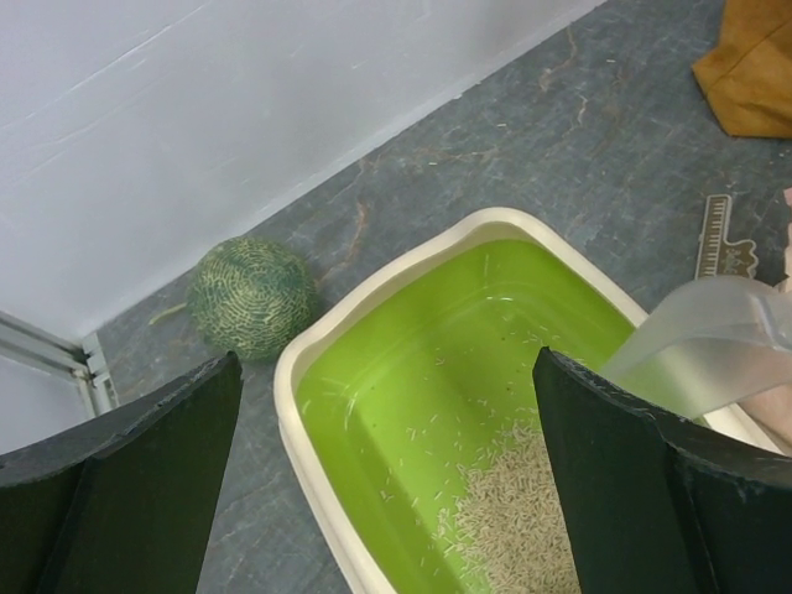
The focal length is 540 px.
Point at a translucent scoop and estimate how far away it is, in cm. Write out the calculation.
Pixel: (734, 337)
Edge pixels: (745, 278), (784, 383)
Size in pixels = sqrt((784 - 745)^2 + (383 - 278)^2) = 112 px
Real size ≈ 4.1 cm
Depth = focal length * real size / size in pixels = 540 * 4.1 / 112 = 19.8 cm
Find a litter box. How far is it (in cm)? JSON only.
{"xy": [402, 383], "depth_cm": 50.6}
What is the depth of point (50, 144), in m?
0.46
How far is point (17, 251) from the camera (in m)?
0.52
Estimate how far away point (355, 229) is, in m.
0.60
